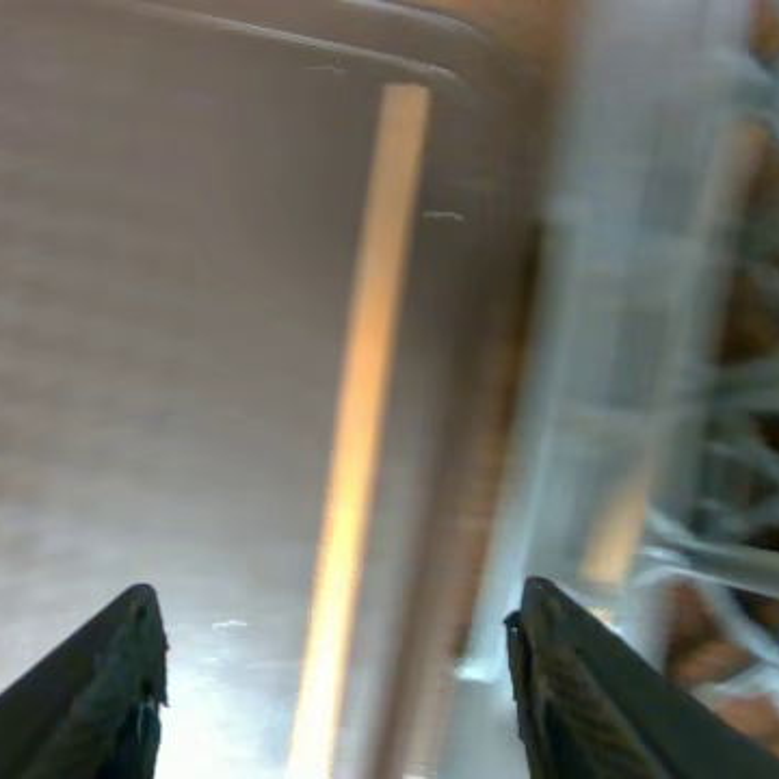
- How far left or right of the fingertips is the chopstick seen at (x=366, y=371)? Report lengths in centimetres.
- 1.2 centimetres to the right
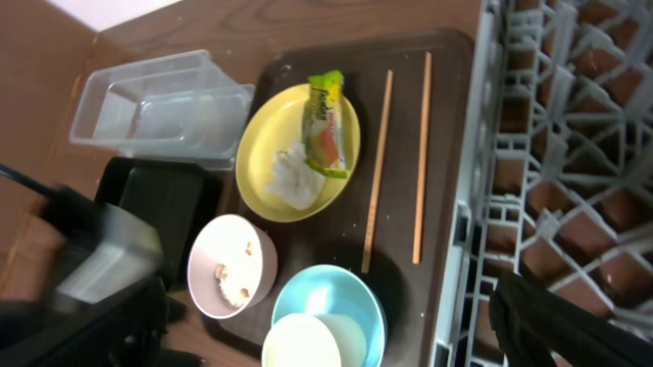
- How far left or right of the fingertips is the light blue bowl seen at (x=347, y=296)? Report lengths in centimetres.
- 2.3 centimetres to the right
